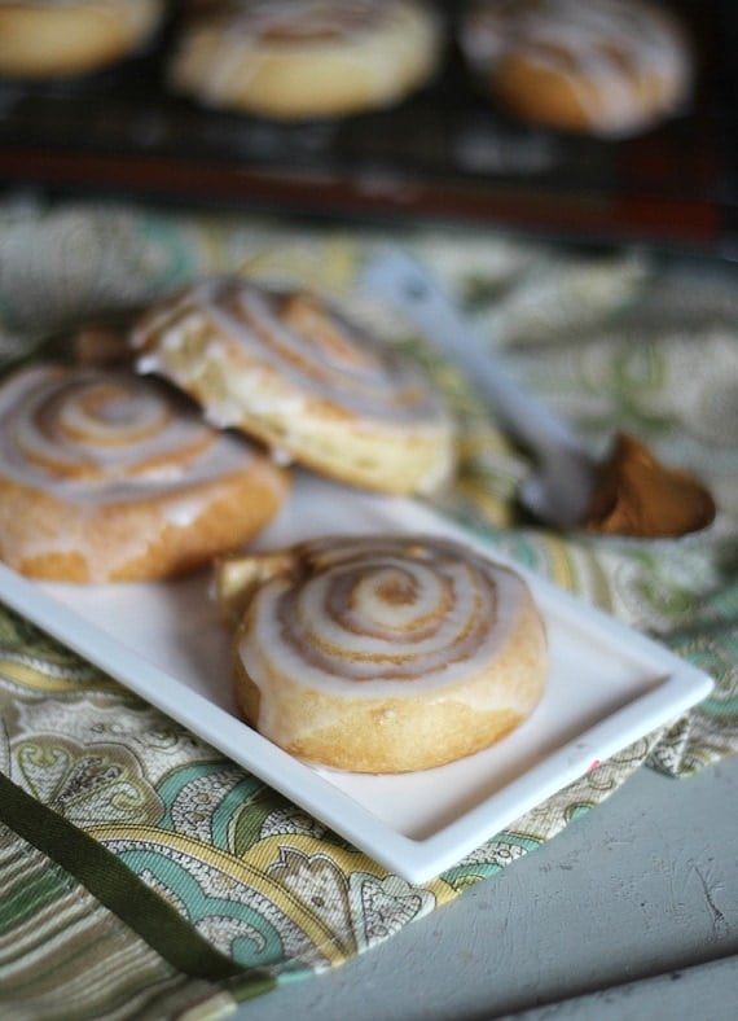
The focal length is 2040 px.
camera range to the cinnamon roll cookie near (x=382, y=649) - 20 in.
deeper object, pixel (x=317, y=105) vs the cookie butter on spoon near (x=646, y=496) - Pixel (x=317, y=105).
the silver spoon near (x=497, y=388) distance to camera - 26 in.
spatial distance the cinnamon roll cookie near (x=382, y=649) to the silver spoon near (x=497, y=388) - 8 in.
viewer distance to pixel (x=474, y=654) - 20 in.
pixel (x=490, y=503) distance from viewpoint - 24 in.
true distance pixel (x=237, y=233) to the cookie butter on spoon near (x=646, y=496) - 8 in.
